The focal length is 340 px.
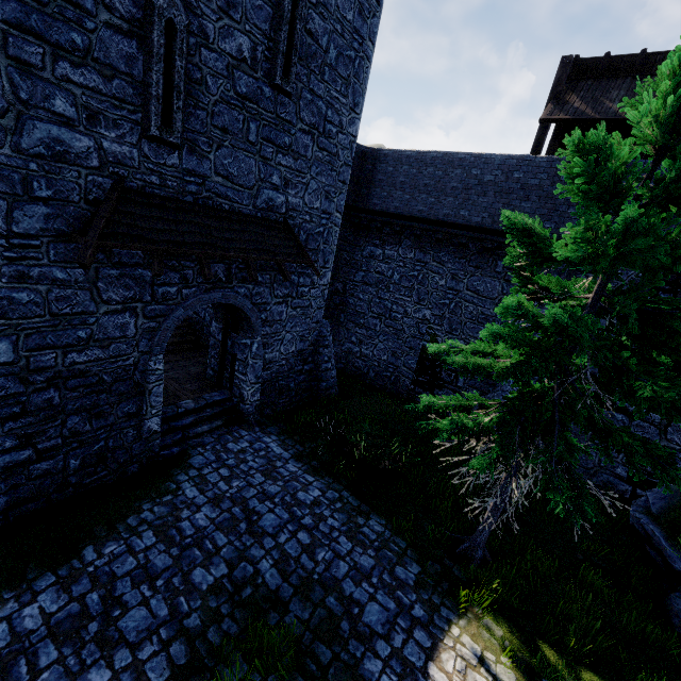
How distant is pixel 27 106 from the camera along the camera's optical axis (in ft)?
17.0

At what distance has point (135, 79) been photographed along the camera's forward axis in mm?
6133

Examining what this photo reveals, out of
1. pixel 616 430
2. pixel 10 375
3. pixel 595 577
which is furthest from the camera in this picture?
pixel 595 577

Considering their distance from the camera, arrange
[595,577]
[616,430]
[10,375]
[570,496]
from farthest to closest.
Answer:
[595,577]
[10,375]
[616,430]
[570,496]

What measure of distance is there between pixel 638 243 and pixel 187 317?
15.2 metres

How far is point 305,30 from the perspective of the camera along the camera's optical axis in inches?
334

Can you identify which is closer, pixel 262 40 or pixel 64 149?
pixel 64 149

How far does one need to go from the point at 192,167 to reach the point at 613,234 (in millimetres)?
7801

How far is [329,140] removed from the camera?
1035 cm

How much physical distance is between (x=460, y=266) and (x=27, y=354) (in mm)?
13734

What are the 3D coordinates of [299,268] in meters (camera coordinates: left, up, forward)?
(1.35, 2.36, 11.19)

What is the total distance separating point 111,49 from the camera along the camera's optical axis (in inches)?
226

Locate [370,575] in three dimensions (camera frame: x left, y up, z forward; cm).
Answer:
(-60, -468, 679)

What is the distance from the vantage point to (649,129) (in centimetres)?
487

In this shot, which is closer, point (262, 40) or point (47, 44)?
point (47, 44)

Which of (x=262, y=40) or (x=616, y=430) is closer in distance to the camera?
(x=616, y=430)

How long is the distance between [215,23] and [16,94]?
3975mm

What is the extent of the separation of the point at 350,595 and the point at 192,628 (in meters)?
2.73

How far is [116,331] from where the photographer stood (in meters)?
7.31

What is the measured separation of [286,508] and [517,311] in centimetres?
652

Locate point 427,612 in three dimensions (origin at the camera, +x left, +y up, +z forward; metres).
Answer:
(-1.61, -5.04, 6.31)

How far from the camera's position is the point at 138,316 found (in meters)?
7.58

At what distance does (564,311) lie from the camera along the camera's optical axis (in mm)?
4582
